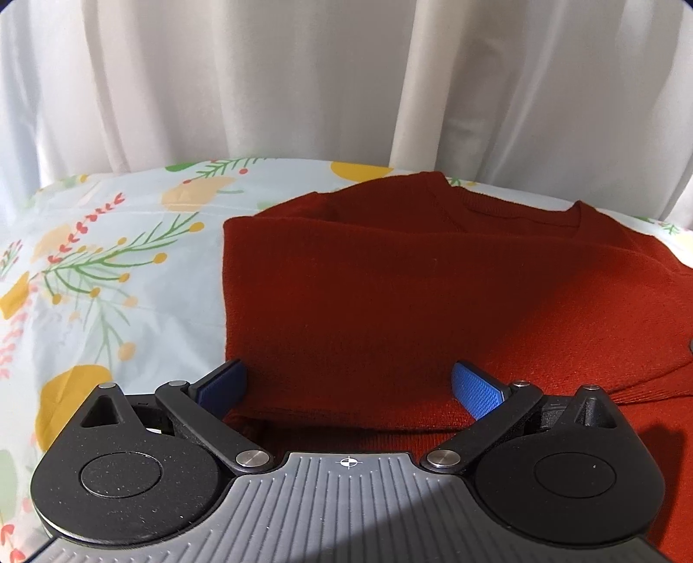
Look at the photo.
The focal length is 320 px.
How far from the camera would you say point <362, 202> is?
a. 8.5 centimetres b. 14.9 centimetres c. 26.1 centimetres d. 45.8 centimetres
c. 26.1 centimetres
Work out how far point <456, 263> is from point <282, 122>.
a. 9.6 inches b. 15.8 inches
a. 9.6 inches
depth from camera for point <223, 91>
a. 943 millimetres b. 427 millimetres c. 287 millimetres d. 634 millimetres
c. 287 millimetres
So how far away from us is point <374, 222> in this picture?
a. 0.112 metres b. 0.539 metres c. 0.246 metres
c. 0.246 metres
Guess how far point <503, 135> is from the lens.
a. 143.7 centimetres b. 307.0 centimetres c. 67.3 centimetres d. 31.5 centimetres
d. 31.5 centimetres
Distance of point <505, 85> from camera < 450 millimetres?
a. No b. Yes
b. Yes
